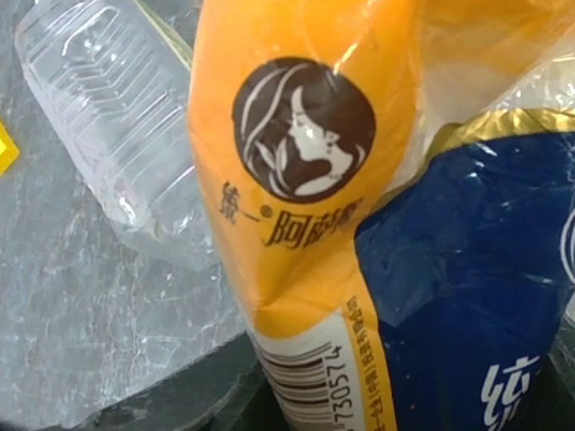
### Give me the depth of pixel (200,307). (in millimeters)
398 millimeters

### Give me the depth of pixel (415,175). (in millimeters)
72 millimeters

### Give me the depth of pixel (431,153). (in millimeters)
72 millimeters

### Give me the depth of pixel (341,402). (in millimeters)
81 millimeters

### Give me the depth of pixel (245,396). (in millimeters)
85 millimeters

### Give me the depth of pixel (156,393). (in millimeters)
89 millimeters

